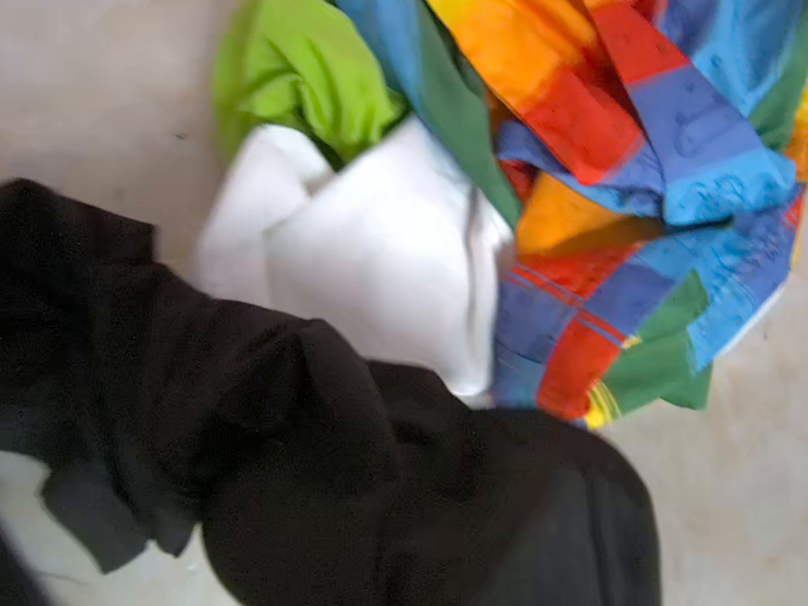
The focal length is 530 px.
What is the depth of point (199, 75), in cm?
31.5
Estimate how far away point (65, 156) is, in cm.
27.3
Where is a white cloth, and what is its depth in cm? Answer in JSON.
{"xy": [368, 255], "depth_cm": 24.9}
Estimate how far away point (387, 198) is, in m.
0.254
